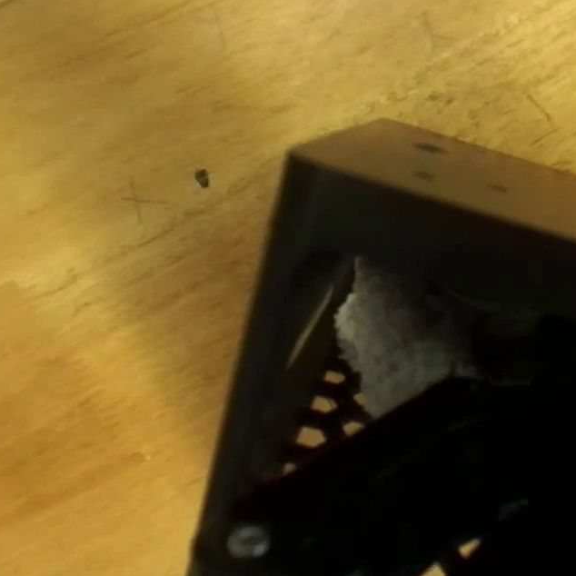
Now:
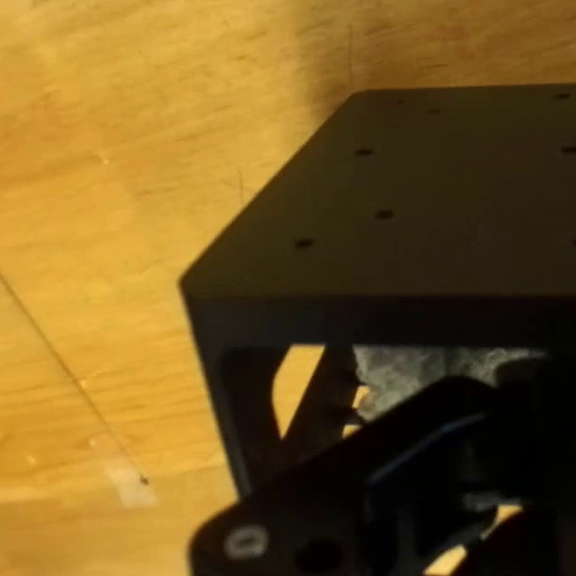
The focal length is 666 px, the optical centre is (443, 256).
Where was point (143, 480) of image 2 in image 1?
out of view
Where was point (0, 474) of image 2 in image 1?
out of view
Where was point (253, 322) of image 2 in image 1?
moved
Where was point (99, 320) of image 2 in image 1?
out of view
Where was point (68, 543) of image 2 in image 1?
out of view
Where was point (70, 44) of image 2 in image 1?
[111, 344]
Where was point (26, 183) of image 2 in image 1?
[59, 502]
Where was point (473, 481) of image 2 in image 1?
on the gripper
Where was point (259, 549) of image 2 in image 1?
on the gripper
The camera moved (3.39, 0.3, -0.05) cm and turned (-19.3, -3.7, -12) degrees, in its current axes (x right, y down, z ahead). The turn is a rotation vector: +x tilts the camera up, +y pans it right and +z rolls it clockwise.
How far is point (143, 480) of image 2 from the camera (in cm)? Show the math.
In image 1: out of view, so can't triangulate
Depth by eye ≈ 33.0 cm
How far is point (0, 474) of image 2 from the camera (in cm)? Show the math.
In image 1: out of view, so can't triangulate
Depth by eye ≈ 34.0 cm
